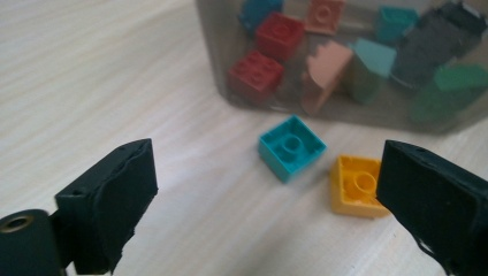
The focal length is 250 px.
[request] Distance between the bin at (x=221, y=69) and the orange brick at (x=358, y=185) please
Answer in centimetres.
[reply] 11.6
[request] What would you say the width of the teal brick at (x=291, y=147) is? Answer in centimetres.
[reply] 3.7
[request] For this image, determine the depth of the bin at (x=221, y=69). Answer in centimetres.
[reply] 17.0
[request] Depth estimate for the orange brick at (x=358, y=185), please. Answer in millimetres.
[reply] 155
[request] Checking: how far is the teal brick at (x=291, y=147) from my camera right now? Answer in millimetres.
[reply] 169
